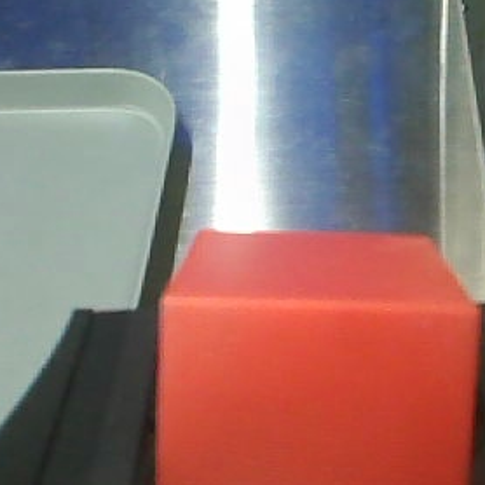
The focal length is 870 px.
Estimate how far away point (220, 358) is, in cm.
8.6
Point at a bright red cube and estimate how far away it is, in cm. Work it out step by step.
Pixel: (318, 379)
Endpoints: (158, 404), (477, 408)
Span in pixels = √((477 − 158)² + (408 − 404)²) = 319 px
Real span ≈ 3.3 cm
Distance from the camera = focal length × real span ÷ span in pixels = 870 × 3.3 ÷ 319 = 9.0 cm
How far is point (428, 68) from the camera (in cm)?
39.0
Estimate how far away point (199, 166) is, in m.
0.364
